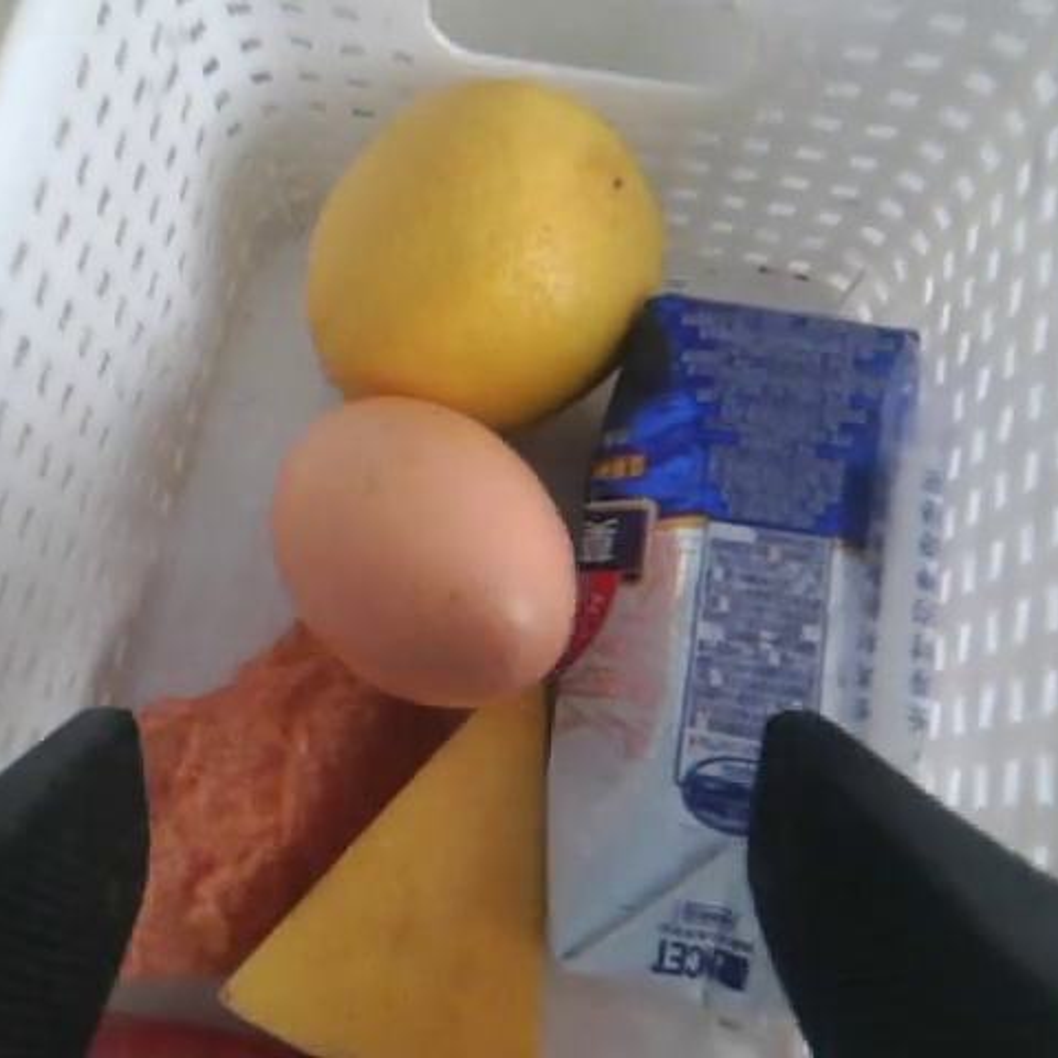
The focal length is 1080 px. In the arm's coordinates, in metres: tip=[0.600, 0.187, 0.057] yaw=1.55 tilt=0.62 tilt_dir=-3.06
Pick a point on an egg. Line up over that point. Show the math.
Egg: pixel (424, 549)
Where the gripper would land: (469, 785)
Offset right in the image ≈ -0.007 m
Offset up in the image ≈ 0.033 m
Image right, in the arm's axes = (cos(yaw), sin(yaw)) = (cos(1.55), sin(1.55)) = (0.021, 1.000)
Image up, in the arm's axes = (-sin(yaw), cos(yaw)) = (-1.000, 0.021)
Move = offset right · image right + offset up · image up = -0.007 · (0.021, 1.000) + 0.033 · (-1.000, 0.021) = (-0.033, -0.006) m
New position = tip + move = (0.600, 0.187) + (-0.033, -0.006) = (0.567, 0.181) m
Length of the move = √((-0.033)² + (-0.006)²) = 0.034 m
Lined up before the move (within 0.02 m)? 0.034 ≥ 0.02, so no
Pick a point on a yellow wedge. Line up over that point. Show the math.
Yellow wedge: pixel (415, 904)
Where the gripper would land: (469, 785)
Offset right in the image ≈ -0.008 m
Offset up in the image ≈ -0.017 m
Image right, in the arm's axes = (cos(yaw), sin(yaw)) = (cos(1.55), sin(1.55)) = (0.021, 1.000)
Image up, in the arm's axes = (-sin(yaw), cos(yaw)) = (-1.000, 0.021)
Move = offset right · image right + offset up · image up = -0.008 · (0.021, 1.000) + (-0.017) · (-1.000, 0.021) = (0.017, -0.008) m
New position = tip + move = (0.600, 0.187) + (0.017, -0.008) = (0.617, 0.179) m
Length of the move = √(0.017² + (-0.008)²) = 0.019 m
Lined up before the move (within 0.02 m)? 0.019 < 0.02, so yes
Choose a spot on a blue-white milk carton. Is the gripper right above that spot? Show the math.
Blue-white milk carton: pixel (737, 638)
Where the gripper would land: (469, 785)
Offset right in the image ≈ 0.039 m
Offset up in the image ≈ 0.021 m
Image right, in the arm's axes = (cos(yaw), sin(yaw)) = (cos(1.55), sin(1.55)) = (0.021, 1.000)
Image up, in the arm's axes = (-sin(yaw), cos(yaw)) = (-1.000, 0.021)
Move = offset right · image right + offset up · image up = 0.039 · (0.021, 1.000) + 0.021 · (-1.000, 0.021) = (-0.020, 0.039) m
New position = tip + move = (0.600, 0.187) + (-0.020, 0.039) = (0.580, 0.226) m
Length of the move = √((-0.020)² + 0.039²) = 0.044 m
Lined up (within 0.02 m)? 0.044 ≥ 0.02, so no
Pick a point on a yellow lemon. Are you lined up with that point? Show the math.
Yellow lemon: pixel (486, 245)
Where the gripper would land: (469, 785)
Offset right in the image ≈ 0.002 m
Offset up in the image ≈ 0.081 m
Image right, in the arm's axes = (cos(yaw), sin(yaw)) = (cos(1.55), sin(1.55)) = (0.021, 1.000)
Image up, in the arm's axes = (-sin(yaw), cos(yaw)) = (-1.000, 0.021)
Move = offset right · image right + offset up · image up = 0.002 · (0.021, 1.000) + 0.081 · (-1.000, 0.021) = (-0.081, 0.004) m
New position = tip + move = (0.600, 0.187) + (-0.081, 0.004) = (0.519, 0.191) m
Length of the move = √((-0.081)² + 0.004²) = 0.081 m
Lined up (within 0.02 m)? 0.081 ≥ 0.02, so no
